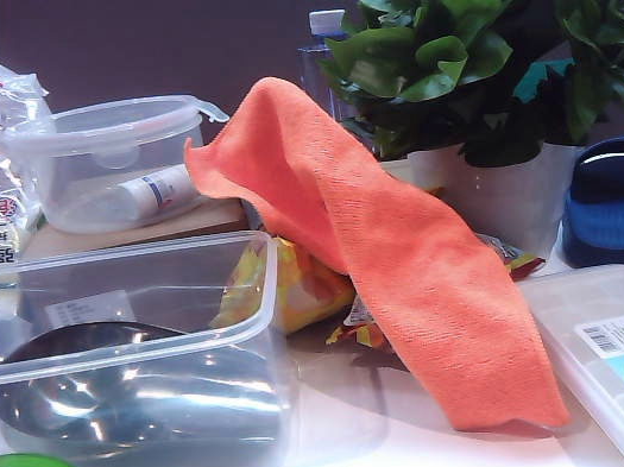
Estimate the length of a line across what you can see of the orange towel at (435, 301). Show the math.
True size ≈ 31.0 cm
Opposite edges: (235, 116), (564, 421)
Apparent size = √((564 - 235)² + (421 - 116)²) = 449 px
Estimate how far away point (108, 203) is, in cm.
44.2
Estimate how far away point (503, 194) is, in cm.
44.6
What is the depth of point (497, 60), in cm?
33.2
